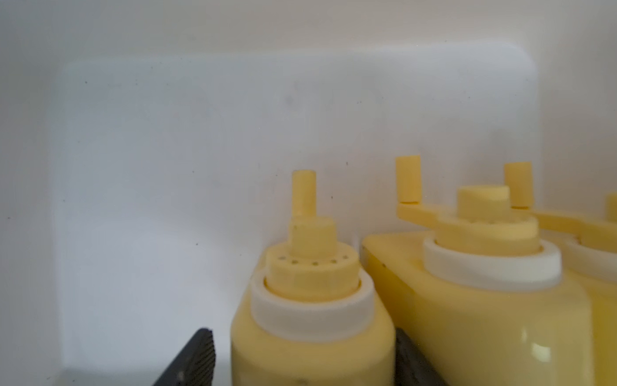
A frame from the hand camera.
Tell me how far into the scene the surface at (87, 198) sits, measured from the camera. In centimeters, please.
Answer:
14.7 cm
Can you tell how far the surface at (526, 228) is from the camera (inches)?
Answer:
3.2 in
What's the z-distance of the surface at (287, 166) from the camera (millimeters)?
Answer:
151 mm
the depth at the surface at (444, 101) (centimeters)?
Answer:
15.3 cm
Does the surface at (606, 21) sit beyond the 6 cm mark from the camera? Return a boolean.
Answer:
True
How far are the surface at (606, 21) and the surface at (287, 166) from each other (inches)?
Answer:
5.8 in
